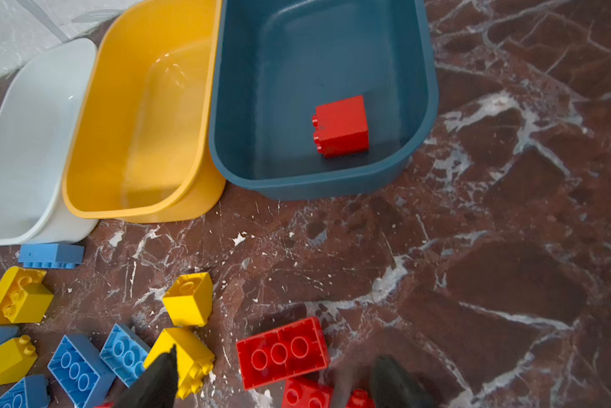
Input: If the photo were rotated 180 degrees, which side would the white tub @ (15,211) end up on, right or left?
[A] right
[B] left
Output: A
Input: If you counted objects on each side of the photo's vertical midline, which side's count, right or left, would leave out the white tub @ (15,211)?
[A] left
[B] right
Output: B
